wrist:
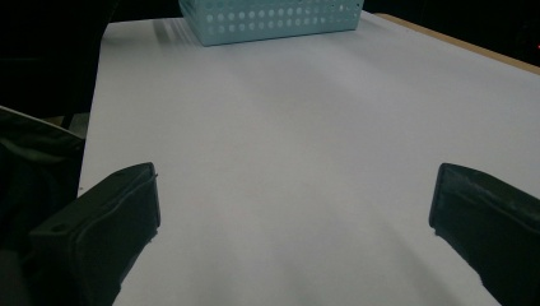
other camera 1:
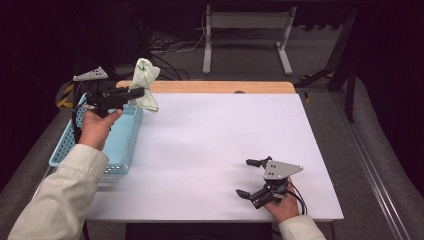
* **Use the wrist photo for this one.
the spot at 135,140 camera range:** 220 mm
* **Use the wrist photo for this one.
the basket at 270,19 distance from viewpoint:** 406 mm
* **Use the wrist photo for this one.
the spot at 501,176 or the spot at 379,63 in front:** The spot at 501,176
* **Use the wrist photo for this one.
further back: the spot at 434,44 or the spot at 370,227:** The spot at 434,44
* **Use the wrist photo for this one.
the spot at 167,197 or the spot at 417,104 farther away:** The spot at 417,104
